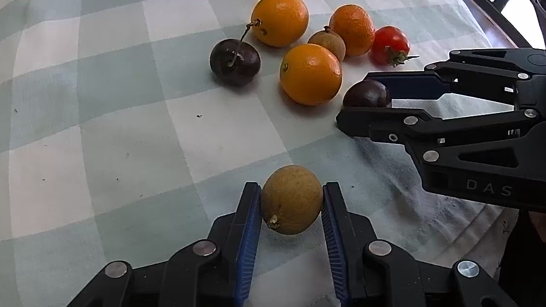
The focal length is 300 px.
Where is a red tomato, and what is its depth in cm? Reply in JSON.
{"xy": [391, 47], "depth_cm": 20.8}
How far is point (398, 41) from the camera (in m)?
0.209
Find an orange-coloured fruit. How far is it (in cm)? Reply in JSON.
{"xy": [351, 23], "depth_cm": 19.8}
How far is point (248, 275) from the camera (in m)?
0.082
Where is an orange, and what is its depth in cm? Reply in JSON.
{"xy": [312, 73], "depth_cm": 16.2}
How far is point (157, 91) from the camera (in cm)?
16.0
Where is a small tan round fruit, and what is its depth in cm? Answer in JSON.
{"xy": [293, 195], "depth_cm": 10.7}
